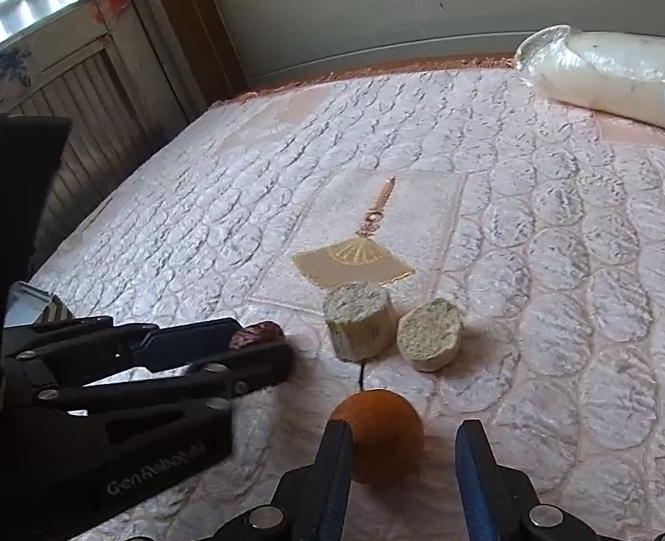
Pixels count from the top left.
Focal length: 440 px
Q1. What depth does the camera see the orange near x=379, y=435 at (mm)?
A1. 119 mm

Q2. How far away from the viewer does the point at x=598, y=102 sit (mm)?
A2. 263 mm

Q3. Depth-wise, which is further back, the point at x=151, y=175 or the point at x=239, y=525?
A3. the point at x=151, y=175

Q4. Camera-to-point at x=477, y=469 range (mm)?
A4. 86 mm

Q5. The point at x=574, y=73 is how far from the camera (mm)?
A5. 259 mm

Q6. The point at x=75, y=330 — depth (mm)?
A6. 168 mm

